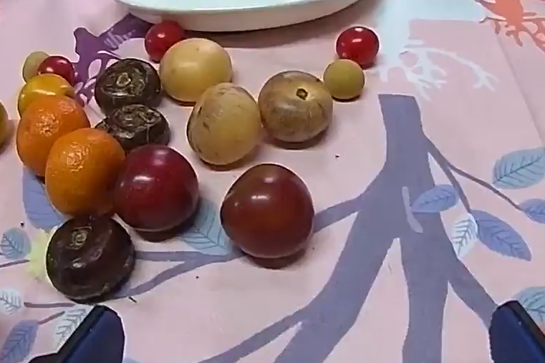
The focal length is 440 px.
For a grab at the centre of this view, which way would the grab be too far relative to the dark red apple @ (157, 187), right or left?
right
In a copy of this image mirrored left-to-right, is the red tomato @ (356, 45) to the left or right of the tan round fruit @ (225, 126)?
left
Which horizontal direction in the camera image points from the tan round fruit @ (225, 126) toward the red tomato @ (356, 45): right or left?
right
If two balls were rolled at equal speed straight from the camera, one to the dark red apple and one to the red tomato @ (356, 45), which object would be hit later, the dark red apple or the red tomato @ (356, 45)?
the red tomato
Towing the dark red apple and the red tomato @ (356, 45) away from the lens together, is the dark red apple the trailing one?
yes
